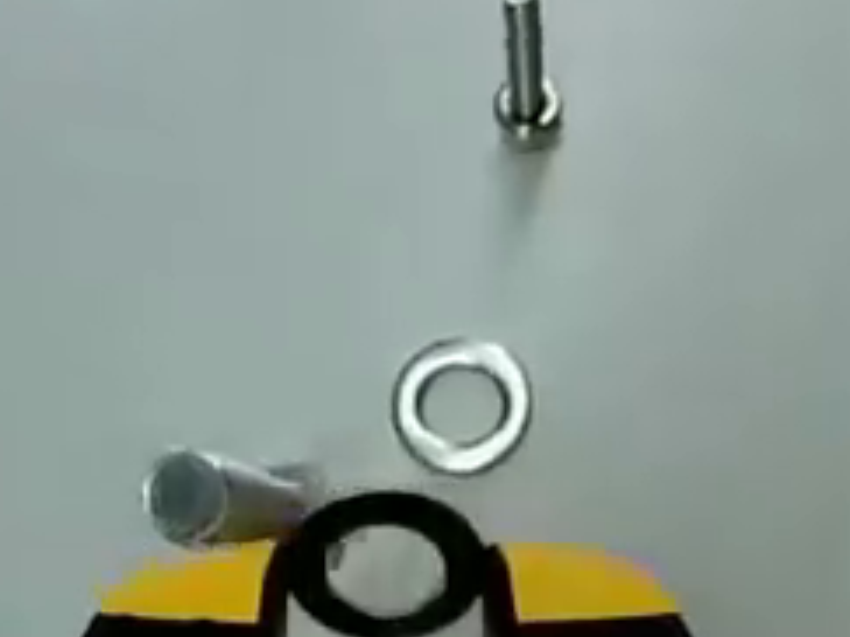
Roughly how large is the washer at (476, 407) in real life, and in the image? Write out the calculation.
Actual size ≈ 3.7 cm
Endpoints: (393, 407), (529, 407)
Apparent size = 529 - 393 = 136 px
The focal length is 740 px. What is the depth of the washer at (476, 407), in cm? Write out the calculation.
Depth = focal length * actual size / apparent size = 740 * 3.7 / 136 = 20.1 cm
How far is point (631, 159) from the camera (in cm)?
21.4
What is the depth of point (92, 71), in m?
0.277
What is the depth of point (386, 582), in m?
0.176
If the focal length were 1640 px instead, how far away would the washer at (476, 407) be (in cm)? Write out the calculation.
Depth = focal length * actual size / apparent size = 1640 * 3.7 / 136 = 44.6 cm
